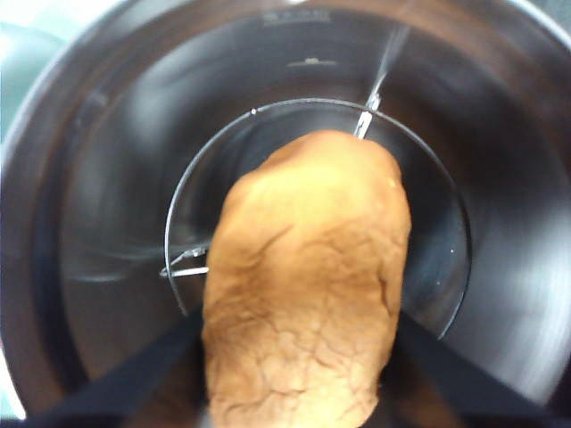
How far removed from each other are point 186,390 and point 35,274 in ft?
0.17

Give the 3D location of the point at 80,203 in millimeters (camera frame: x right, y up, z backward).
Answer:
(-69, 3, -131)

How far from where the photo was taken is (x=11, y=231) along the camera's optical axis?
0.10m

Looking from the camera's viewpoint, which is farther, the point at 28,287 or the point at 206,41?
the point at 206,41

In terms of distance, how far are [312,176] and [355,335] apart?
0.04 meters

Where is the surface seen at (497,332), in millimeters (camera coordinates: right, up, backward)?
(72, -42, -142)

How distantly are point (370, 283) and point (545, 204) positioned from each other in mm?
73

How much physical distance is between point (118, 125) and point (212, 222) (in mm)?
49

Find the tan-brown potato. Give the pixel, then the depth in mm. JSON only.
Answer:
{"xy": [308, 284], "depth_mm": 89}

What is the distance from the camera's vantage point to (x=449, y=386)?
75 mm

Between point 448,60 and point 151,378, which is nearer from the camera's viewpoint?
point 151,378

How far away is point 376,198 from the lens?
90mm

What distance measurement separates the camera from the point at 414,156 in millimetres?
138

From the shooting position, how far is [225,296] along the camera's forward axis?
0.310 ft

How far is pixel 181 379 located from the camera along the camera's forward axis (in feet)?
0.29

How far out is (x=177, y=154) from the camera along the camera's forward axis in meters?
0.15

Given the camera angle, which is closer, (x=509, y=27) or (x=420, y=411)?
(x=420, y=411)

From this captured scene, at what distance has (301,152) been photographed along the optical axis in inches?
3.76
